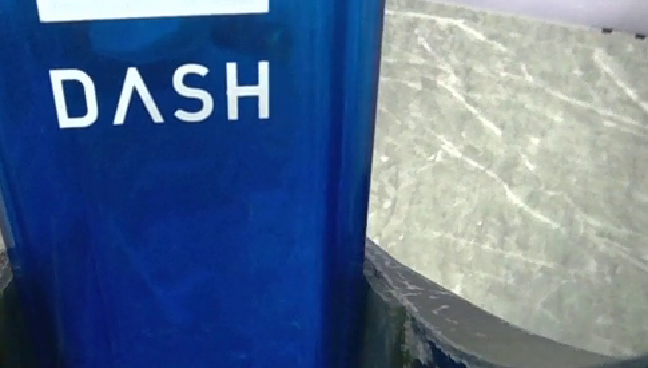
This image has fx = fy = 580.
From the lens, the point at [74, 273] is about 8.4 centimeters away.
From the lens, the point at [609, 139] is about 48.9 centimeters away.
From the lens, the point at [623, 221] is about 42.9 centimeters away.
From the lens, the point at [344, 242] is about 9.1 centimeters away.
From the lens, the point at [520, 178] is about 45.6 centimeters away.
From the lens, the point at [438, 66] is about 56.0 centimeters away.
